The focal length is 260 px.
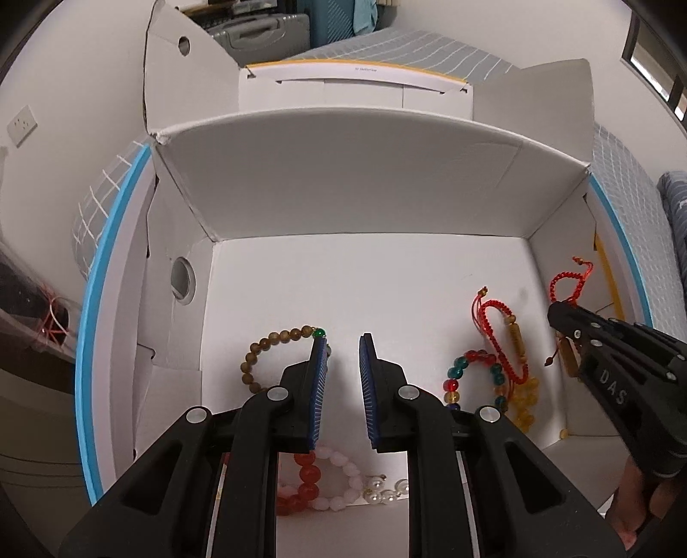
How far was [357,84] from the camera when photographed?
0.941 feet

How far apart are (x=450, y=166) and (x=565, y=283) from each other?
0.542ft

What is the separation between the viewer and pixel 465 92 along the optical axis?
29.6 cm

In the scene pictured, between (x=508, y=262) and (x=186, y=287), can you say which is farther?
(x=508, y=262)

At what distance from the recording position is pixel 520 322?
0.660ft

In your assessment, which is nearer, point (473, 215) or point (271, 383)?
point (271, 383)

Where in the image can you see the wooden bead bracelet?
(266, 348)

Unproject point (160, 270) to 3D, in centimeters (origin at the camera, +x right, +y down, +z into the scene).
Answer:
(-10.9, -0.7, 13.2)

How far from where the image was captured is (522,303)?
0.210 m

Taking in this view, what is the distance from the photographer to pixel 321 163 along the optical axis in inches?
6.03

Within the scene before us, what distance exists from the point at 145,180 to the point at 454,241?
0.814 ft

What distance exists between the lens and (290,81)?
275mm

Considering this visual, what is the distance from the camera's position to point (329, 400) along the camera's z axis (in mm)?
171

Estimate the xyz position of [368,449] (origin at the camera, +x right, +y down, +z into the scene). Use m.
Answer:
(0.019, 0.118, 0.158)

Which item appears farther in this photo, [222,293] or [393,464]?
[222,293]

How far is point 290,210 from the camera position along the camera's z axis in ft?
0.633

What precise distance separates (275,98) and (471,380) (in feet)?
1.281

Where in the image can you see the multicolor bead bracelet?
(472, 378)

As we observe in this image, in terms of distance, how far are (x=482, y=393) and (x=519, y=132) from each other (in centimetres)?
28.9
